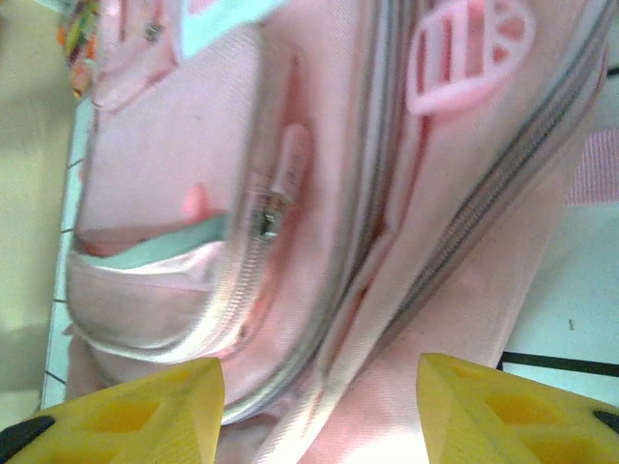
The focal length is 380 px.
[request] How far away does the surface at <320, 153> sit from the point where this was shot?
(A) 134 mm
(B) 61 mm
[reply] (A) 134 mm
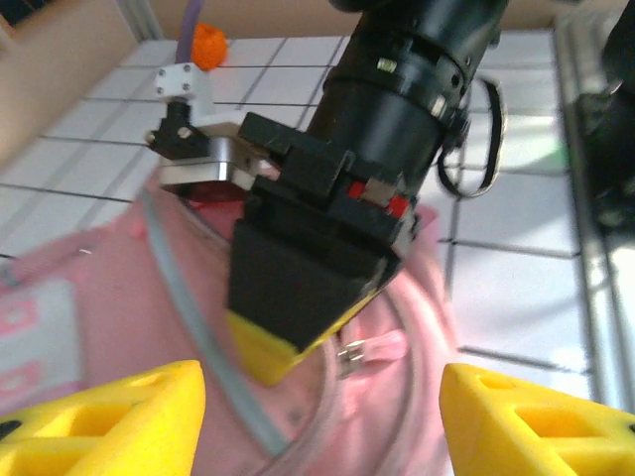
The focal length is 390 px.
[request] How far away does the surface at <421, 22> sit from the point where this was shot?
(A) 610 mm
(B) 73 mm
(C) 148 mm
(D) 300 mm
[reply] (C) 148 mm
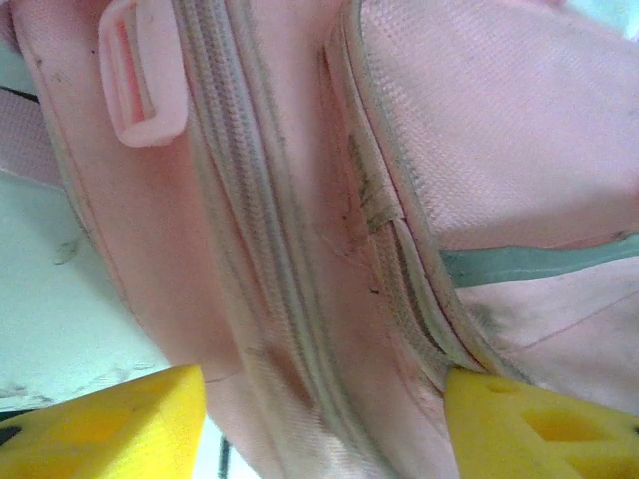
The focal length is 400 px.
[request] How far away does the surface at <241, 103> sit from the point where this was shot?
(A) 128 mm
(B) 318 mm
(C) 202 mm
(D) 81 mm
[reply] (D) 81 mm
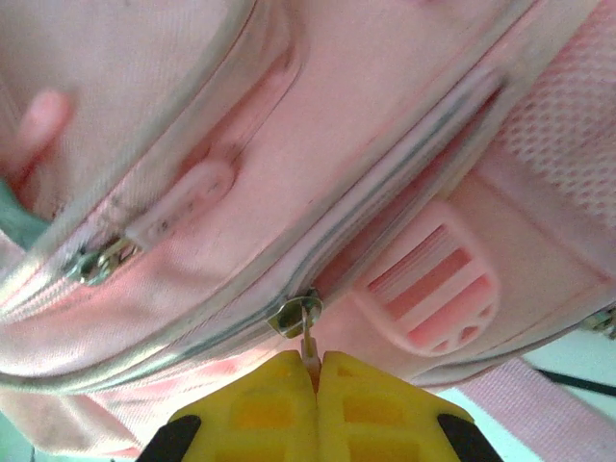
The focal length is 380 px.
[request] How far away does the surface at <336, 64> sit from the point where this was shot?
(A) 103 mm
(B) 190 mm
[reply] (A) 103 mm
